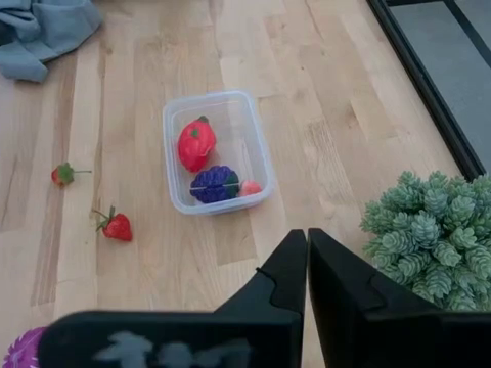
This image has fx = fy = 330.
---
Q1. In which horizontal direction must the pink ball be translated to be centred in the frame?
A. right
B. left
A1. A

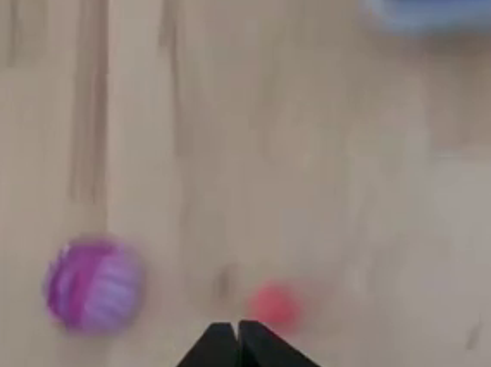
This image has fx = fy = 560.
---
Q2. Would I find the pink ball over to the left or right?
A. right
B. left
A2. B

